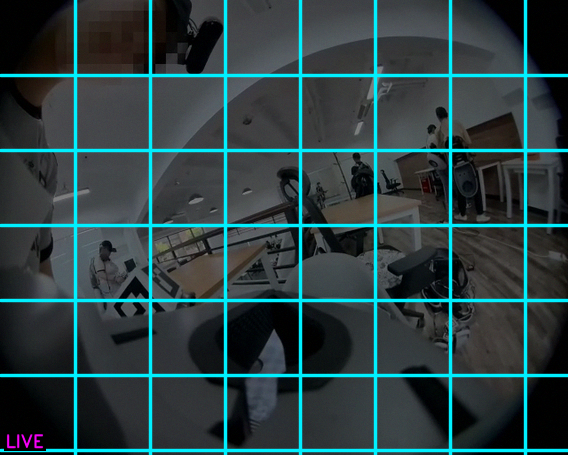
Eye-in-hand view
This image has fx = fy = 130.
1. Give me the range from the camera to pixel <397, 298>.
~43.3 cm
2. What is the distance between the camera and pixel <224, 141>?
~342.2 cm
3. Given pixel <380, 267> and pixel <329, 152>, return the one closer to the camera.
pixel <380, 267>
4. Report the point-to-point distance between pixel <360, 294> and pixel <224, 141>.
~450.0 cm
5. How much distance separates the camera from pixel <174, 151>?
~136.2 cm
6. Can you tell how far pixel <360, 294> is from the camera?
~32.2 cm
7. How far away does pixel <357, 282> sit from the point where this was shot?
~33.2 cm
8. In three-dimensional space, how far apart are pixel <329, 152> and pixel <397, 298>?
~590.9 cm
